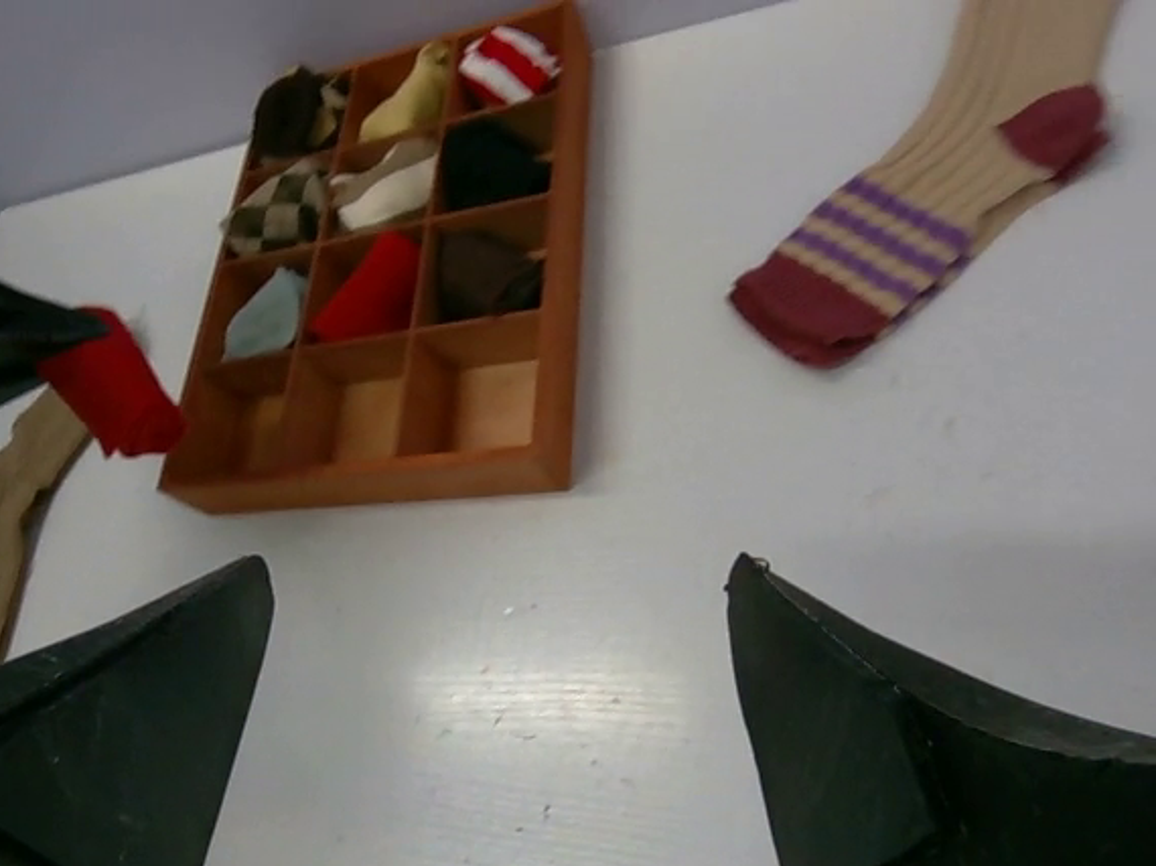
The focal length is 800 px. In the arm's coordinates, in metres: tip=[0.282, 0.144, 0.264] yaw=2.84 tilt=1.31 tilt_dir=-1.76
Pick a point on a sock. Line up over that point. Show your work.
Sock: at (104, 376)
Where the gripper would land: (733, 731)
Gap right in the picture ≈ -0.286 m
Gap up in the picture ≈ 0.177 m
Picture right, in the arm's axes = (cos(yaw), sin(yaw)) = (cos(2.84), sin(2.84)) = (-0.955, 0.297)
Picture up, in the arm's axes = (-sin(yaw), cos(yaw)) = (-0.297, -0.955)
Move = gap right × picture right + gap up × picture up = -0.286 × (-0.955, 0.297) + 0.177 × (-0.297, -0.955) = (0.221, -0.254) m
New position = tip + move = (0.282, 0.144) + (0.221, -0.254) = (0.503, -0.110) m
Length of the move = √(0.221² + (-0.254)²) = 0.337 m
Lined up to begin with (within 0.02 m)? 0.337 ≥ 0.02, so no
